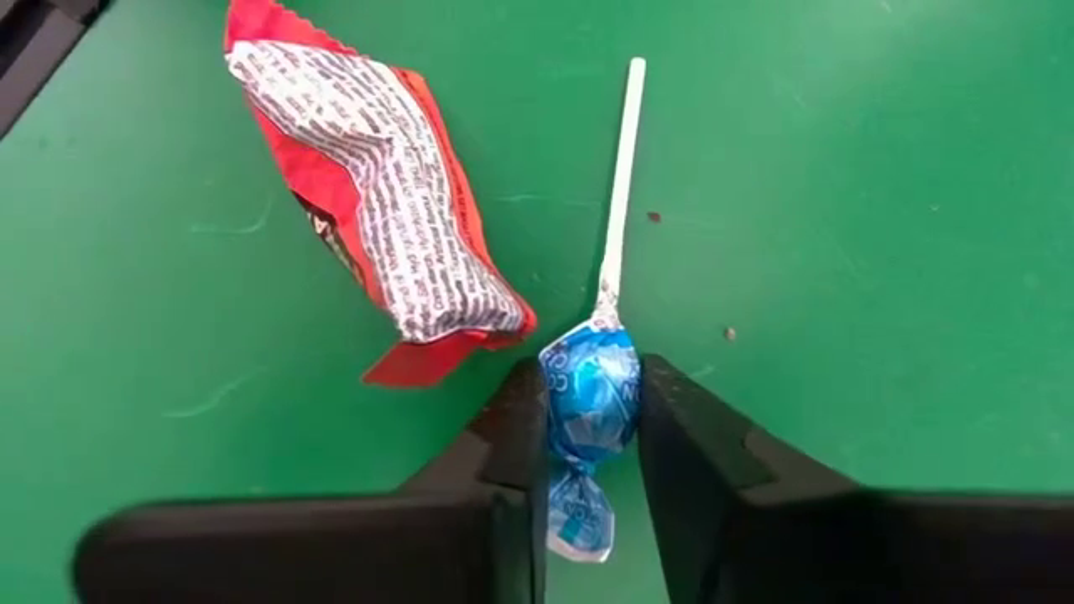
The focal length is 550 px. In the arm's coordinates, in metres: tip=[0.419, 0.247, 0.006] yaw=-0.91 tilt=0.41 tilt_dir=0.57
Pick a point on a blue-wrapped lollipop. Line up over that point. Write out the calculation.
Blue-wrapped lollipop: at (588, 390)
Where the gripper would land: (587, 393)
Offset right in the image ≈ -0.002 m
Offset up in the image ≈ 0.002 m
Image right, in the arm's axes = (cos(yaw), sin(yaw)) = (cos(-0.91), sin(-0.91)) = (0.614, -0.790)
Image up, in the arm's axes = (-sin(yaw), cos(yaw)) = (0.790, 0.614)
Move = offset right · image right + offset up · image up = -0.002 · (0.614, -0.790) + 0.002 · (0.790, 0.614) = (0.000, 0.003) m
Goal = tip + move = (0.419, 0.247) + (0.000, 0.003) = (0.419, 0.250) m
Length of the move = √(0.000² + 0.003²) = 0.003 m
Lined up before the move (within 0.02 m)? 0.003 < 0.02, so yes
